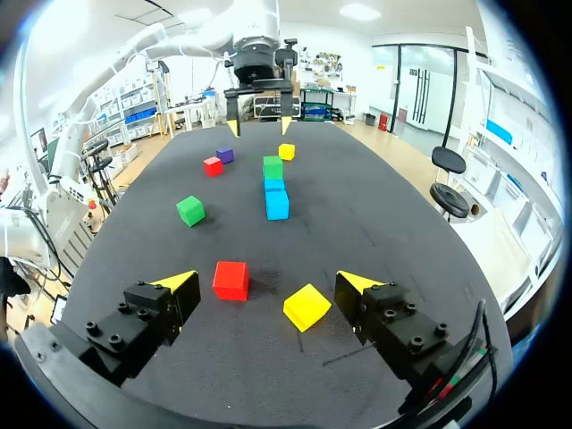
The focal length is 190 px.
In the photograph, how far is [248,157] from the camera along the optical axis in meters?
0.45

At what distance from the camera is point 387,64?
298.4cm

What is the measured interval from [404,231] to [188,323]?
321mm

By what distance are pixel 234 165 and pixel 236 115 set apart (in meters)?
0.12

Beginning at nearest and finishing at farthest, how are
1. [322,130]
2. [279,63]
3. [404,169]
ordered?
[322,130] → [279,63] → [404,169]

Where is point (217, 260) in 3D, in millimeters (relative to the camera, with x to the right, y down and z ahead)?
(-68, 64, 218)

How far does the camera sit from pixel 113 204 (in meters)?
1.20

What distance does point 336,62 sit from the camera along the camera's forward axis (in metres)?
3.38

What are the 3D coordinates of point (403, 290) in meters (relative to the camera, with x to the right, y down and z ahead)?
(0.056, 0.035, 0.062)

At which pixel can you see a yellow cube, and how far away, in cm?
(307,307), 14.4 cm

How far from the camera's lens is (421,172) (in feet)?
6.99

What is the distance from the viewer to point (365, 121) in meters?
4.12

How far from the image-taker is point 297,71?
11.445 ft

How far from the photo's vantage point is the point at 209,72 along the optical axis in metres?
3.15

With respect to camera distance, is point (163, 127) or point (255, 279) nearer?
point (255, 279)

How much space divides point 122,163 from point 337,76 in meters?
4.93

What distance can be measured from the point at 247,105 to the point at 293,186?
3.97m

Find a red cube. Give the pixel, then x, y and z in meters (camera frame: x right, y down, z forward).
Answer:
(232, 280), at (-0.038, 0.068, 0.165)

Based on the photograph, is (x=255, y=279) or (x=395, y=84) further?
(x=395, y=84)
